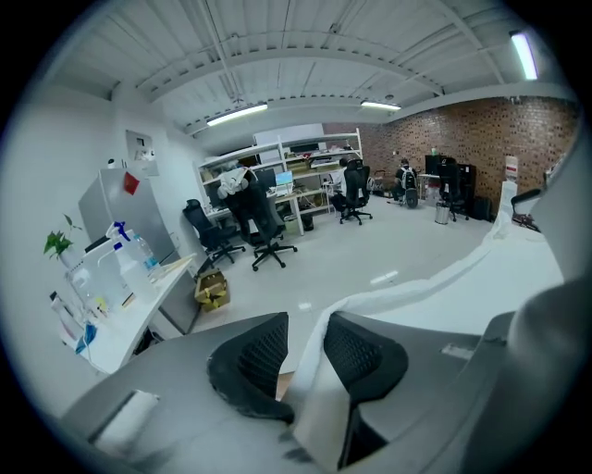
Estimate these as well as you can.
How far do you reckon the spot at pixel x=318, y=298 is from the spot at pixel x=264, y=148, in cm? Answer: The spot at pixel x=318, y=298 and the spot at pixel x=264, y=148 sit about 307 cm from each other.
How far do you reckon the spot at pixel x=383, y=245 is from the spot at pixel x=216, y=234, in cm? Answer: The spot at pixel x=383, y=245 and the spot at pixel x=216, y=234 sit about 235 cm from each other.
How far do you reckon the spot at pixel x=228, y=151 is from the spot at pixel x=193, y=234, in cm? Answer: The spot at pixel x=228, y=151 and the spot at pixel x=193, y=234 sit about 338 cm from each other.
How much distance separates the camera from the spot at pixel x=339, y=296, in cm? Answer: From the lens, the spot at pixel x=339, y=296 is about 115 cm away.
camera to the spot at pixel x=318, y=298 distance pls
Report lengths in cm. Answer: From the viewpoint of this photo, the spot at pixel x=318, y=298 is 118 cm away.
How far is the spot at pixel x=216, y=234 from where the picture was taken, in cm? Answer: The z-distance from the camera to the spot at pixel x=216, y=234 is 189 cm.
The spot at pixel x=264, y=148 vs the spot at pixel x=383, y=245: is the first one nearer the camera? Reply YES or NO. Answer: NO
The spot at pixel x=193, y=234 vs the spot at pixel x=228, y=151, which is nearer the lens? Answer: Between the spot at pixel x=193, y=234 and the spot at pixel x=228, y=151, the one closer to the camera is the spot at pixel x=193, y=234.
